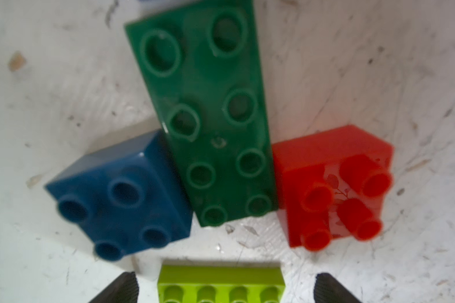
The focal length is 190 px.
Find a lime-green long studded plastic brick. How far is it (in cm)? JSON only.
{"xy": [204, 294], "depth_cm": 9.2}
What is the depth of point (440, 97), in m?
0.066
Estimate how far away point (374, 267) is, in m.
0.108
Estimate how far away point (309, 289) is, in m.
0.115
